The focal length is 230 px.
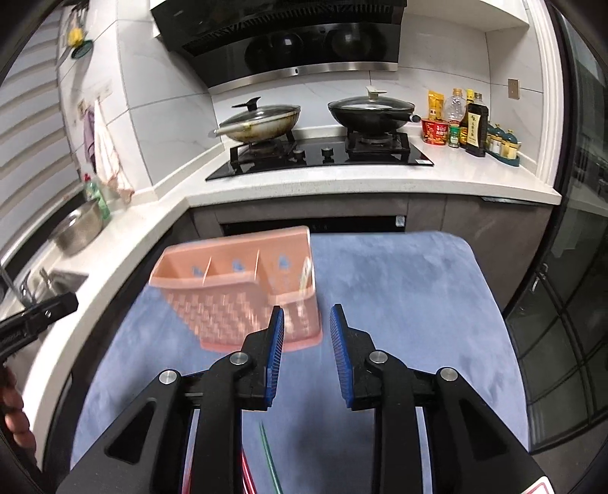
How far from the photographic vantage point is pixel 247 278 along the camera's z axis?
213mm

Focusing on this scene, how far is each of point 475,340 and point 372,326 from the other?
160 millimetres

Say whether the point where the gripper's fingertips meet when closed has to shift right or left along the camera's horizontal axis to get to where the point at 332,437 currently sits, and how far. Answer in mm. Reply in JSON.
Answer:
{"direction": "right", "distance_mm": 29}

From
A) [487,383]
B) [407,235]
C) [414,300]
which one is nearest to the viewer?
[487,383]

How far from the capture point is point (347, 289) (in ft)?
1.21

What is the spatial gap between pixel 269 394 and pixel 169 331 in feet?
1.20

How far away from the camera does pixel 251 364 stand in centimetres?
7.6

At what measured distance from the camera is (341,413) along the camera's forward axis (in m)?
0.23

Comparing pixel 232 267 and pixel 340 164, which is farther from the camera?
pixel 340 164

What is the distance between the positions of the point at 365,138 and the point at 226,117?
738mm

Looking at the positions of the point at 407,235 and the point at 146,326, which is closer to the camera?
the point at 146,326

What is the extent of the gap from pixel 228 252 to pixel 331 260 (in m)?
0.21

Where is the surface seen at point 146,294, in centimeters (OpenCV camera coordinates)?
(-34.4, 8.3, 41.9)

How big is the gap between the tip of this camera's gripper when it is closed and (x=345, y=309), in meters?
0.22

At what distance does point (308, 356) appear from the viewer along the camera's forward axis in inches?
11.43

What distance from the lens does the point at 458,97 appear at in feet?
2.34

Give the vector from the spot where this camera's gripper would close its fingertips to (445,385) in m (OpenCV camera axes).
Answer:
(0.046, 0.007, -0.070)

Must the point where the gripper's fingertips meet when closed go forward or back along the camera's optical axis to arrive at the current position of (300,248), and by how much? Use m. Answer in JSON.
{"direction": "forward", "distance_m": 0.136}

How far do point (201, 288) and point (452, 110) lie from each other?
3.858 feet

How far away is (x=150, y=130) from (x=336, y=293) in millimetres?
814

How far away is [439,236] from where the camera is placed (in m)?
0.43

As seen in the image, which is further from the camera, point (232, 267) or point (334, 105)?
point (334, 105)

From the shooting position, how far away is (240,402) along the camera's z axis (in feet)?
0.21

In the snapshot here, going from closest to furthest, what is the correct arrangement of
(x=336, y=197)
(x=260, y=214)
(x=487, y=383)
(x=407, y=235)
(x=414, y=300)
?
(x=487, y=383) < (x=414, y=300) < (x=407, y=235) < (x=336, y=197) < (x=260, y=214)

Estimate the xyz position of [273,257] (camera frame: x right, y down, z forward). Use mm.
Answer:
(-38, 2, 276)

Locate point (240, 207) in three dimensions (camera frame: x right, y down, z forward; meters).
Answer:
(-0.199, -0.146, 0.689)

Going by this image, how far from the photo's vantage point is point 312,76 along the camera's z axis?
852mm
